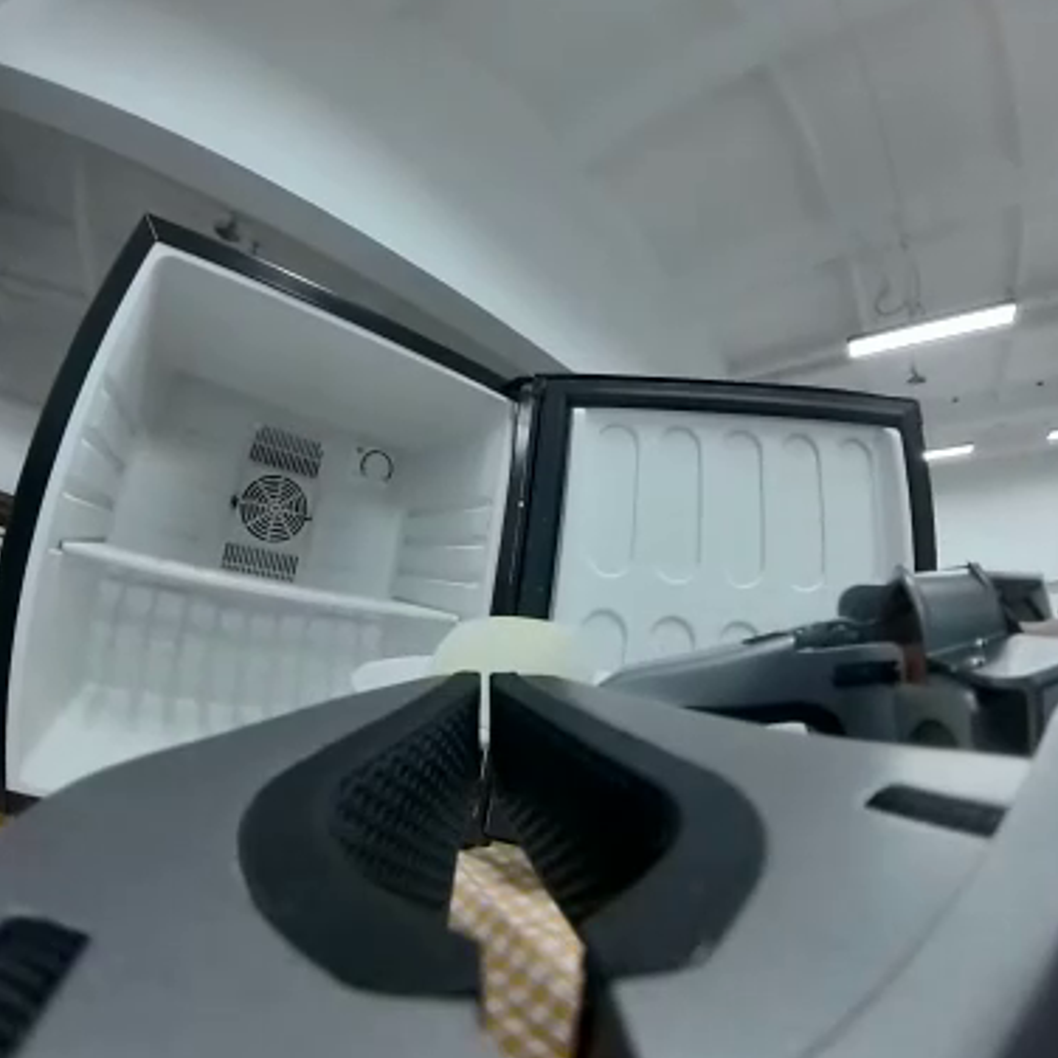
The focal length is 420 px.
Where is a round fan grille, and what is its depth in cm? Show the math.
Pixel: (274, 505)
Edges: (250, 531), (298, 484)
Apparent size = sqrt((298 - 250)^2 + (531 - 484)^2) = 67 px
Real size: about 8.1 cm
Distance from the camera = focal length * real size / apparent size = 420 * 8.1 / 67 = 50.8 cm
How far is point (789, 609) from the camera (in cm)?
31.2
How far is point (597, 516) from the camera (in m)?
0.382
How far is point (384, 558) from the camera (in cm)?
56.0
